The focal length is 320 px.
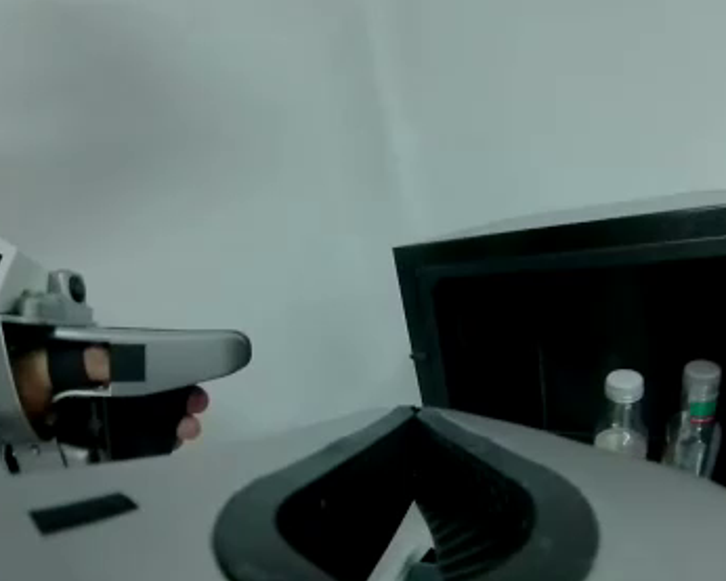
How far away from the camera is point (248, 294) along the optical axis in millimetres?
554

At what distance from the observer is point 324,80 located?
65.5 centimetres

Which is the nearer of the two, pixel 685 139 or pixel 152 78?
pixel 685 139

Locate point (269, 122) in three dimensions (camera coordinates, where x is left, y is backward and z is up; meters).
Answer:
(0.193, -0.569, 0.324)

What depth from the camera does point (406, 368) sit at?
0.728m

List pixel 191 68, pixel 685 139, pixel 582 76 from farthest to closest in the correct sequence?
pixel 191 68 > pixel 582 76 > pixel 685 139

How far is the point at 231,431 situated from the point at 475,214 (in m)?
0.599

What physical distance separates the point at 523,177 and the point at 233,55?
1.962ft

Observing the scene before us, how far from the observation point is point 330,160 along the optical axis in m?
0.676

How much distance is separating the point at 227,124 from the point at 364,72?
1.021 feet

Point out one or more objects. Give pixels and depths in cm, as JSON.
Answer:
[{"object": "green-labelled bottle", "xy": [695, 410], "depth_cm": 21.2}, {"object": "white-capped bottle", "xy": [624, 414], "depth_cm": 26.2}]

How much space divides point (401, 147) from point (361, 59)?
0.225m

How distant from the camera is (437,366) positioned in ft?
0.993

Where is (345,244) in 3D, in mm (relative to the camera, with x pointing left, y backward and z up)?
(42, -710, 104)

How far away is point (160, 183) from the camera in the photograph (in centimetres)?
44.1

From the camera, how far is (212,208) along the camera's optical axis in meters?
0.505

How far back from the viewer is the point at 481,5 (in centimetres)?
42.7

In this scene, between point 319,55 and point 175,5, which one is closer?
point 175,5
